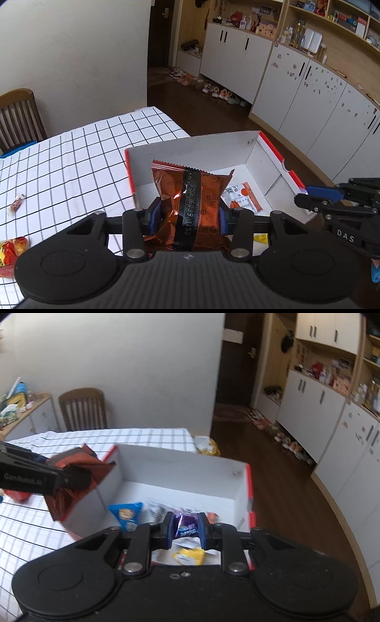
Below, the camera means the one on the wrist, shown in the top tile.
1. distance camera the black-checked white cloth at (71, 166)
Report lengths in inches.
approx. 13.8 inches
2. Check whether the distance from the camera to the orange-brown Oreo packet at (190, 190) is below 2 inches. True or false?
false
3. Depth to the surface at (221, 230), please. Report lengths in inches.
approx. 4.1 inches
4. The surface at (105, 78) or the surface at (242, 19), which one's closer?
the surface at (105, 78)
5. How far off is the orange-brown Oreo packet at (190, 190) from the black-checked white cloth at (71, 166) in inches?
approx. 14.0 inches
6. Would you say the surface at (100, 74) or the surface at (242, 56) is farther from the camera?
the surface at (242, 56)
7. How far back from the lens is the surface at (284, 27) in inches?
approx. 46.7 inches
8. What depth does the camera see the surface at (100, 20) at in inches?
approx. 26.5 inches
